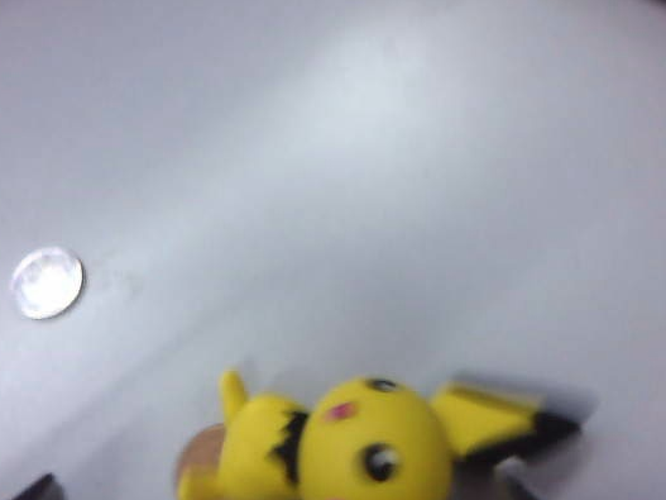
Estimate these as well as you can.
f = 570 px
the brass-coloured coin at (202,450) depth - 12.9 centimetres.
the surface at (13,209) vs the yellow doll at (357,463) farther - The surface at (13,209).
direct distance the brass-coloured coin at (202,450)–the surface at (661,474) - 10.1 centimetres.
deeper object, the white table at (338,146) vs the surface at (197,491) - The white table at (338,146).
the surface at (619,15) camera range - 18.2 centimetres.
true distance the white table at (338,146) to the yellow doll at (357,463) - 9.6 centimetres.
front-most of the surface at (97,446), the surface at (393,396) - The surface at (393,396).
